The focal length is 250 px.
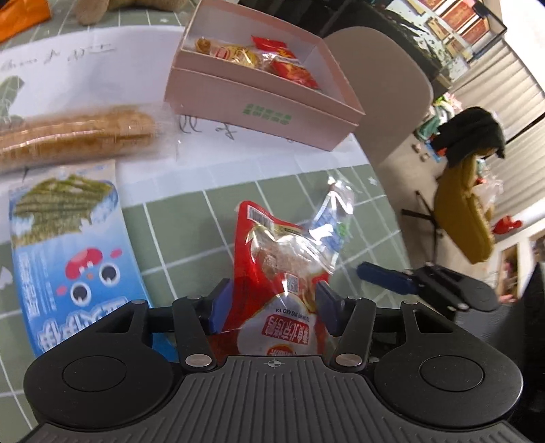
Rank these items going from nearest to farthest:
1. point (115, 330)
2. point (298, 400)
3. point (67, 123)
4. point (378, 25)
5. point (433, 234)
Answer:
point (298, 400) → point (115, 330) → point (67, 123) → point (378, 25) → point (433, 234)

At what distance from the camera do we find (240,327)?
0.14 m

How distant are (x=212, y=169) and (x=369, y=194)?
194mm

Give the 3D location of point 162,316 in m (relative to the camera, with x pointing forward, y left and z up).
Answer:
(0.088, 0.042, -0.035)

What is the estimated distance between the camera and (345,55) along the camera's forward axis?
612 mm

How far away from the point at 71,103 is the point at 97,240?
0.15m

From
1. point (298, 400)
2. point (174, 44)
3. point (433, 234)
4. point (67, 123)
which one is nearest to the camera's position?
point (298, 400)

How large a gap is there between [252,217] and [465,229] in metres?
1.80

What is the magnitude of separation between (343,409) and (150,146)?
19.7 cm

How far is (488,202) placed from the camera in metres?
1.35

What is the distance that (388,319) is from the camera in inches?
3.37

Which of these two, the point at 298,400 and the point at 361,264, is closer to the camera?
the point at 298,400

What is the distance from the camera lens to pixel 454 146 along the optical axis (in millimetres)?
1290

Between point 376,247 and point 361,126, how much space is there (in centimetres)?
50.9

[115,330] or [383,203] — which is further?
[383,203]

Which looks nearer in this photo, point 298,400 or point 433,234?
point 298,400

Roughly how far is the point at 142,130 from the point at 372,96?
2.146ft

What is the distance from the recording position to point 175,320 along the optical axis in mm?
80

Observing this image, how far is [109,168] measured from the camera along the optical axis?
15.1 cm

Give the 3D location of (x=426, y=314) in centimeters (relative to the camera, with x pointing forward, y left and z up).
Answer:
(7.8, -5.7, -3.3)

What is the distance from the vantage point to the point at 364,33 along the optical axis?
1.865 feet

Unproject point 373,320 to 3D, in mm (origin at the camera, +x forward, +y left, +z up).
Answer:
(80, -35, -33)

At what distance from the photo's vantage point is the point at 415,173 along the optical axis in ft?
7.30
